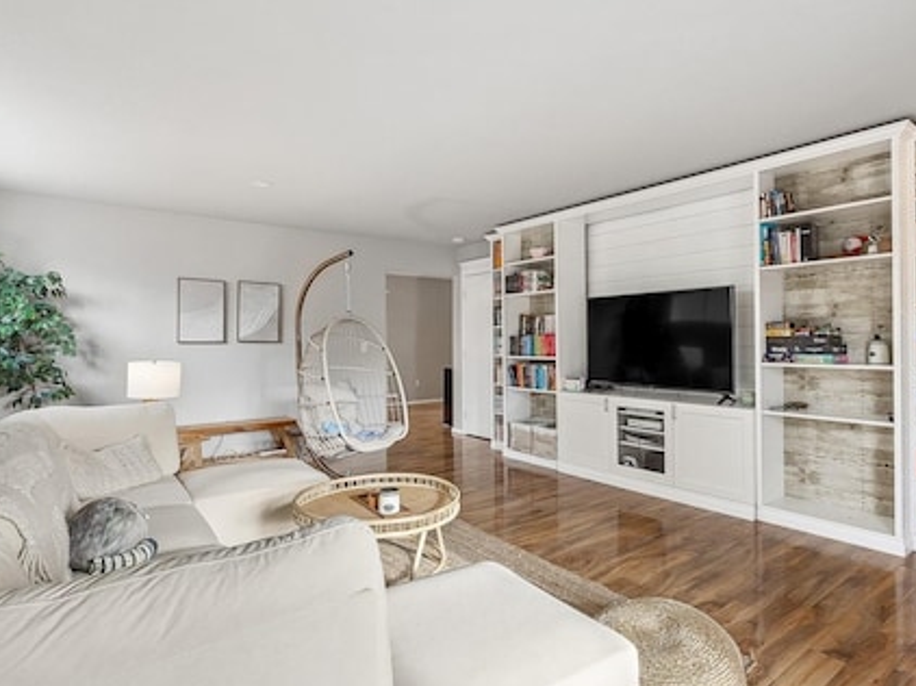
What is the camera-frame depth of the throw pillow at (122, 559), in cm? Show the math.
Edges: (88, 573), (158, 545)
Physical size across the line of sight ≈ 26.0 cm
Size in pixels = √((158 - 88)² + (573 - 545)²) = 75 px
Focal length ≈ 540 px
Distance = focal length · physical size / size in pixels = 540 · 26.0 / 75 = 187.2 cm
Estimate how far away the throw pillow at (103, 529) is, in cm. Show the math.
Edges: (68, 534), (148, 534)
Physical size across the line of sight ≈ 28.2 cm
Size in pixels = 148 - 68 = 80 px
Distance = focal length · physical size / size in pixels = 540 · 28.2 / 80 = 190.3 cm
